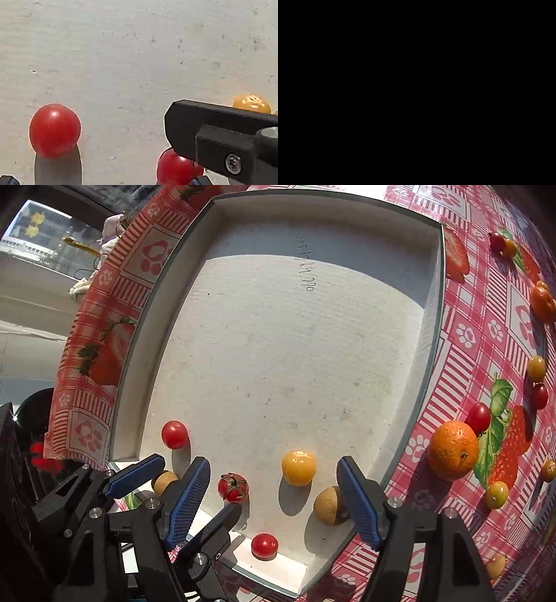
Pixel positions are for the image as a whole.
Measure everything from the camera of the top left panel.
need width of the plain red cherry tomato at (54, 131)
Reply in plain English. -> Roughly 2.2 cm.
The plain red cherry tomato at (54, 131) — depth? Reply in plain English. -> Somewhere near 12.1 cm.
